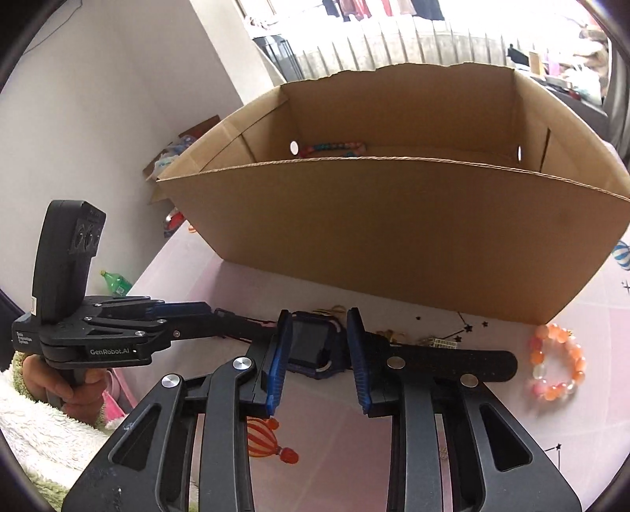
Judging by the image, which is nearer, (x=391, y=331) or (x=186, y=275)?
(x=391, y=331)

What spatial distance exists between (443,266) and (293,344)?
9.9cm

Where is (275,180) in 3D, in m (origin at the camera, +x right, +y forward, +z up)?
(-0.019, 0.096, 0.033)

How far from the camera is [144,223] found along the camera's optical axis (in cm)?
106.0

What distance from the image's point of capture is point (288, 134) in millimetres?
297

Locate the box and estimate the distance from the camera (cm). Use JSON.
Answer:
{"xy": [394, 221], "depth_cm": 9.0}

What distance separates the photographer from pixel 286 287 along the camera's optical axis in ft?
0.621

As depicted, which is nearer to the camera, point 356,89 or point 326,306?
point 326,306

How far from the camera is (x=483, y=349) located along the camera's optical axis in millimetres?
113

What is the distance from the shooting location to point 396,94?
0.697ft

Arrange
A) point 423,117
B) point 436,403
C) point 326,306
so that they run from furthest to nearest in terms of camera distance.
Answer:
point 423,117, point 326,306, point 436,403

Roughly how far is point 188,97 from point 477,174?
4.351ft

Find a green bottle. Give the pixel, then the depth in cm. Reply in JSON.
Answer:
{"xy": [116, 282], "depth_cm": 82.1}

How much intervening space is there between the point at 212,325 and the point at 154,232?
1.304 meters

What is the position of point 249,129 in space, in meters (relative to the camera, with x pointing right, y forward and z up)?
(-0.083, 0.238, 0.147)

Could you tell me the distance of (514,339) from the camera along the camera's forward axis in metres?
0.107

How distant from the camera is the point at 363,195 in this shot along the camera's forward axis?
0.085 m

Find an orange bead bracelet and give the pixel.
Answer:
(555, 366)

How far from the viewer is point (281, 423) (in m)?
0.124

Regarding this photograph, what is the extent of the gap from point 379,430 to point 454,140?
0.937ft

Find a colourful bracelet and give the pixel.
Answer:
(335, 148)
